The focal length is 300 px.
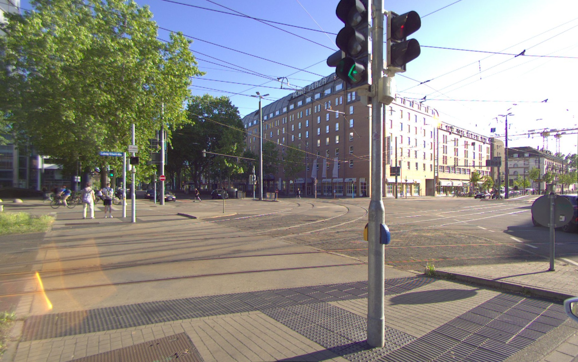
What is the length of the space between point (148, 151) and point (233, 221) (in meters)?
21.9

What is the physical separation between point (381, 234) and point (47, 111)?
34.4 meters

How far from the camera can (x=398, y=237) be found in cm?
986

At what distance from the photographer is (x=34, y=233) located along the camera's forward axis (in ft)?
33.7

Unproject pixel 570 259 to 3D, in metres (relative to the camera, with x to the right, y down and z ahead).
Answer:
(6.24, 1.64, 6.61)

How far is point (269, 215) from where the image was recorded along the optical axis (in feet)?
54.4

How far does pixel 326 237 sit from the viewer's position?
9807 millimetres

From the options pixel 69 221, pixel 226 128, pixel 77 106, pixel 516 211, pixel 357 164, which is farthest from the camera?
pixel 357 164

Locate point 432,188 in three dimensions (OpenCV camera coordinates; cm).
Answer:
(3721, 121, 7805)

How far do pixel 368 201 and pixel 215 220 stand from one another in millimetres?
12339

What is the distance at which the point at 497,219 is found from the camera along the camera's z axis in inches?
585

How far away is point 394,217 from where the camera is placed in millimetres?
15732

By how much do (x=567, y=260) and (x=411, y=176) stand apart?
68021 millimetres

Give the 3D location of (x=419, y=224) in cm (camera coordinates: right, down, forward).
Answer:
(569, 175, 1314)

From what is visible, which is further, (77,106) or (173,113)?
(173,113)

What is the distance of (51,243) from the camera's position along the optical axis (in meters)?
8.75

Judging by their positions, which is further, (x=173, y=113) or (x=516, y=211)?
(x=173, y=113)

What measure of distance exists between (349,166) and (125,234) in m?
56.7

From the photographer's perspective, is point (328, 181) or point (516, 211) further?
point (328, 181)

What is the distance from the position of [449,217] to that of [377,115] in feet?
51.1

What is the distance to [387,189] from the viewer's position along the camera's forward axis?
6435 centimetres

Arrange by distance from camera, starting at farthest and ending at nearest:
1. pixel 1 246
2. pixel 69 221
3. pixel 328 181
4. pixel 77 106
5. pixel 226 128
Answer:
pixel 328 181
pixel 226 128
pixel 77 106
pixel 69 221
pixel 1 246

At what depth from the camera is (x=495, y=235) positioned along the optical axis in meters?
9.99
